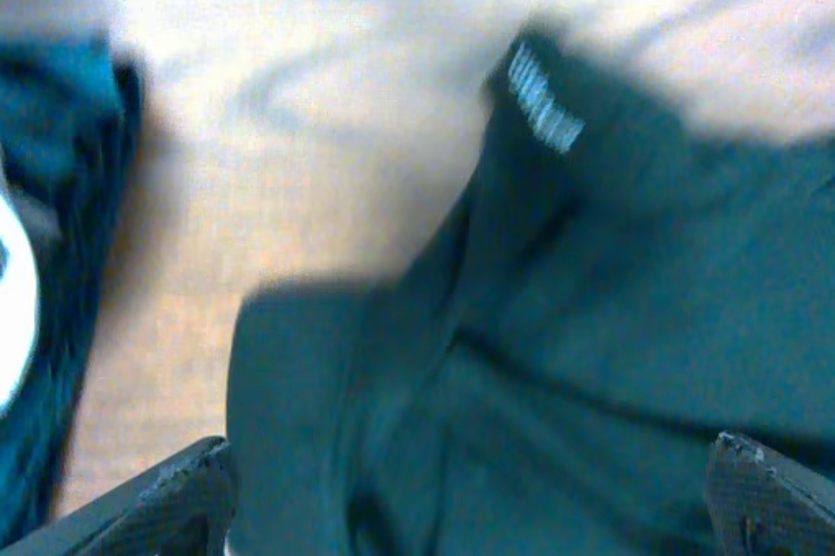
Q1. If the camera pans steadily, which direction, left or right, makes the black garment at <675, 287> drop out of view soonest?
A1. left

Q2. If an object sitting exactly at the photo's centre swapped places with the white logo, which way would the white logo move, left or right?
A2. left

